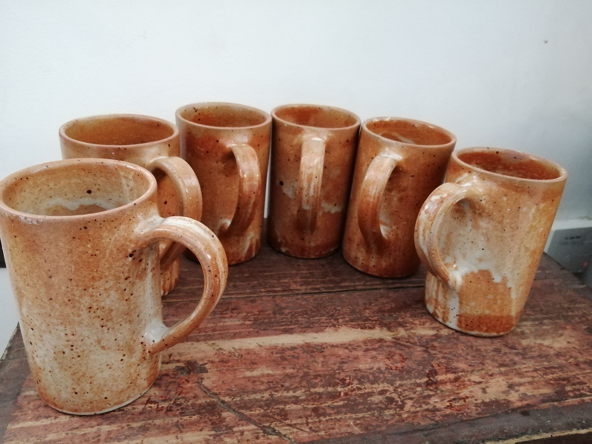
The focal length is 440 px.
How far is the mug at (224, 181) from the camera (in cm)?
38.5
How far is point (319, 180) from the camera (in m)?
0.366
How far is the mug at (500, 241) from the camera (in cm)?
33.9
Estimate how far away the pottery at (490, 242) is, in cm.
33.9
